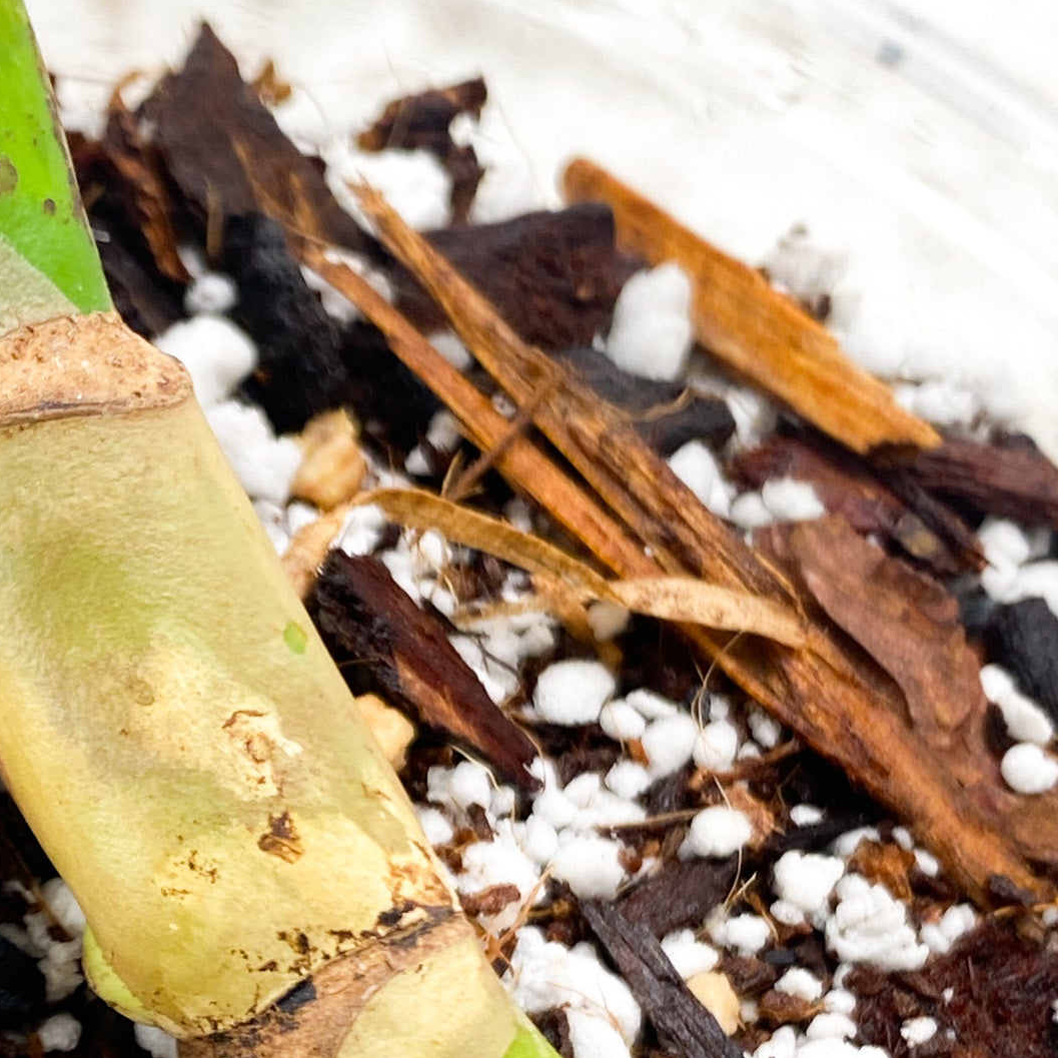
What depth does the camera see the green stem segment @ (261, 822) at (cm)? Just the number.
9.8
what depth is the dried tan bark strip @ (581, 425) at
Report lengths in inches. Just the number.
5.2
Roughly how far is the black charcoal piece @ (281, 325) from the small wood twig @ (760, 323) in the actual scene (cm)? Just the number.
3.1
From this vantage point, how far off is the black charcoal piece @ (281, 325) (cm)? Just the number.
12.9
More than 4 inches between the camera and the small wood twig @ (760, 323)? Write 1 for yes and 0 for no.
1
